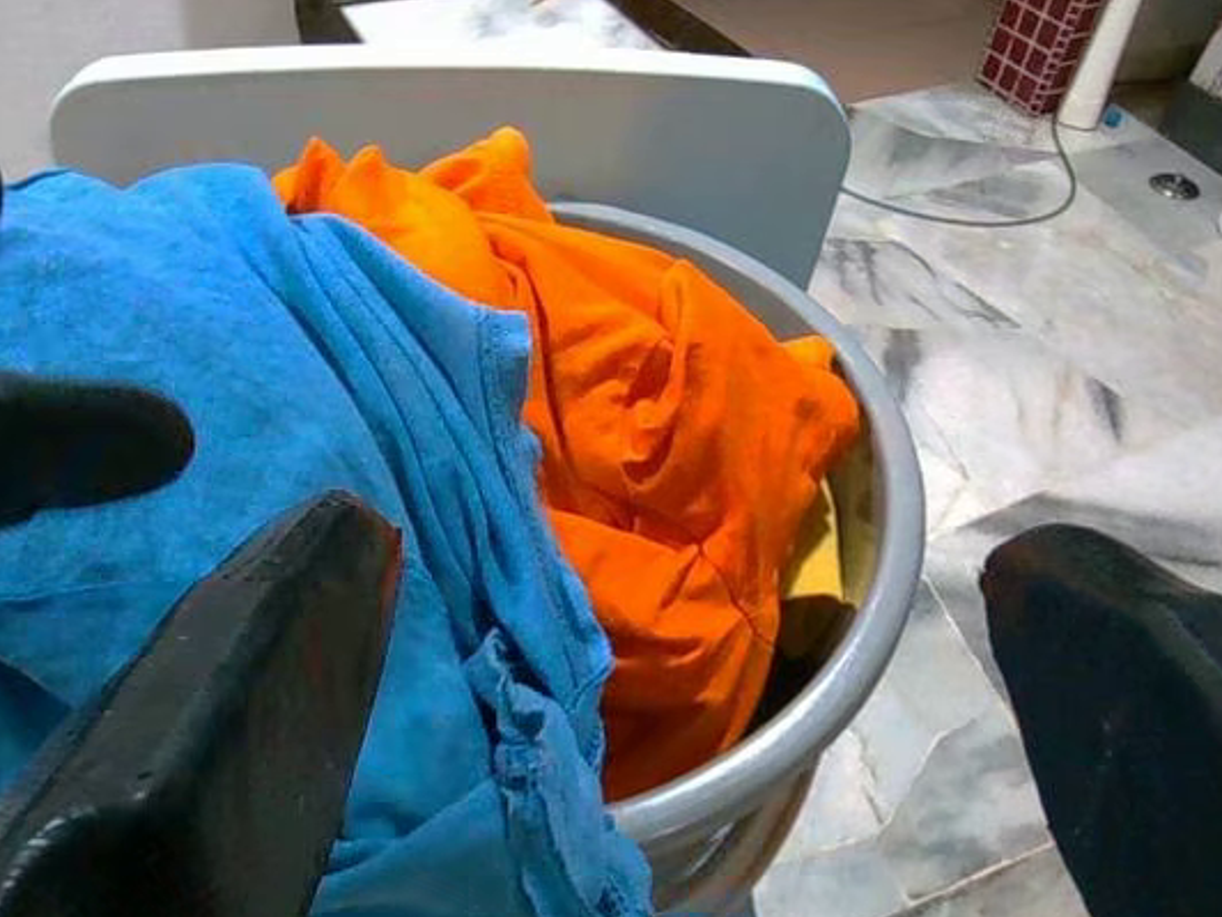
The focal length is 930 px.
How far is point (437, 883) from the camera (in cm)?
21.8
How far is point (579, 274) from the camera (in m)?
0.31
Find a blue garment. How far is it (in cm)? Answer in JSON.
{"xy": [322, 366], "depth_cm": 26.9}
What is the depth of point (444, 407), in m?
0.28
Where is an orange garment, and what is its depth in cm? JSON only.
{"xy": [690, 430], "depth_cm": 29.6}
